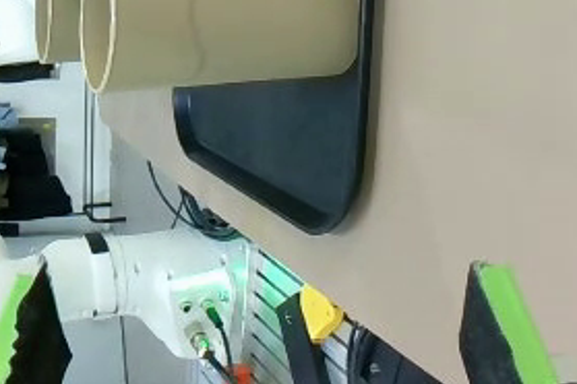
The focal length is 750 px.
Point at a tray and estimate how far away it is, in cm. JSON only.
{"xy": [286, 141], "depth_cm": 54.4}
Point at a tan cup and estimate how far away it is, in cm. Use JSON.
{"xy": [170, 17], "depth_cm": 39.1}
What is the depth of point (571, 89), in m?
0.30
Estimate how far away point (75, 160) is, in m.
4.37
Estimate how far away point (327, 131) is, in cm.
49.0
